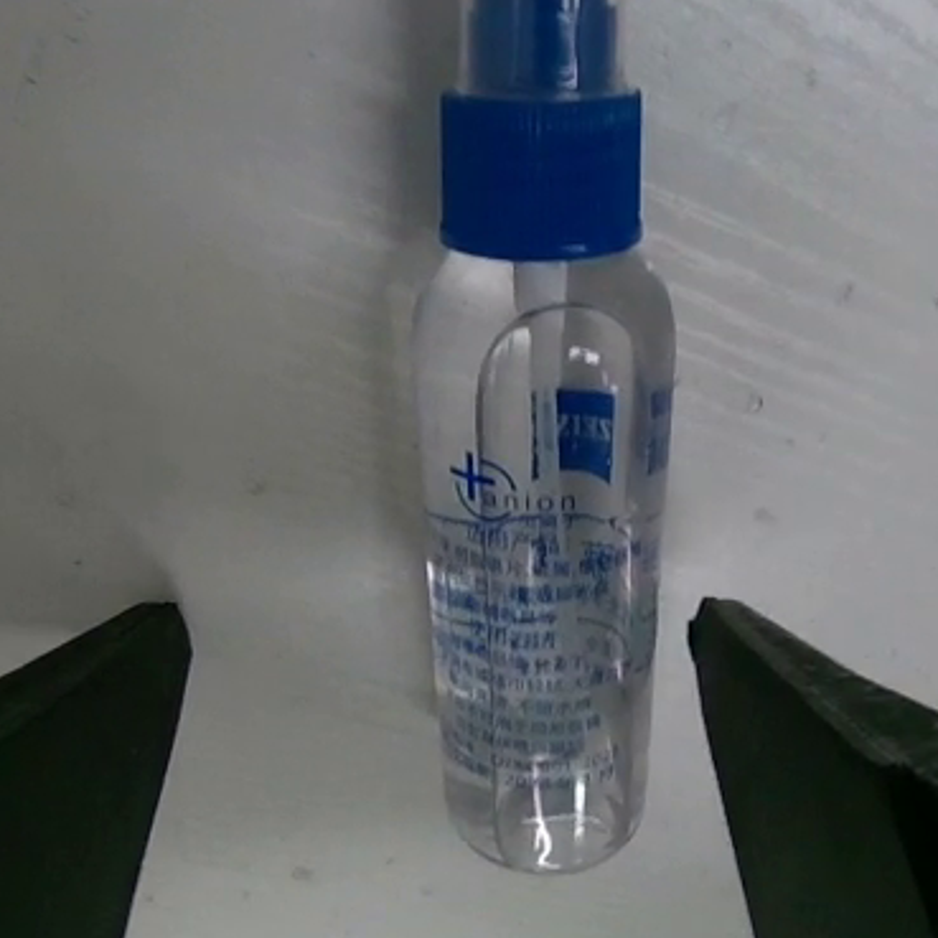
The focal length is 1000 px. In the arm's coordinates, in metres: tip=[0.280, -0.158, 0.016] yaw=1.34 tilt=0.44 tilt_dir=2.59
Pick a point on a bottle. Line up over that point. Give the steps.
Bottle: at (545, 331)
Where the gripper would land: (436, 618)
Error right in the picture ≈ 0.011 m
Error up in the picture ≈ 0.049 m
Picture right, in the arm's axes = (cos(yaw), sin(yaw)) = (cos(1.34), sin(1.34)) = (0.229, 0.973)
Picture up, in the arm's axes = (-sin(yaw), cos(yaw)) = (-0.973, 0.229)
Move = error right × picture right + error up × picture up = 0.011 × (0.229, 0.973) + 0.049 × (-0.973, 0.229) = (-0.045, 0.022) m
Goal = tip + move = (0.280, -0.158) + (-0.045, 0.022) = (0.235, -0.136) m
Length of the move = √((-0.045)² + 0.022²) = 0.050 m
Lined up to begin with (within 0.02 m)? 0.050 ≥ 0.02, so no
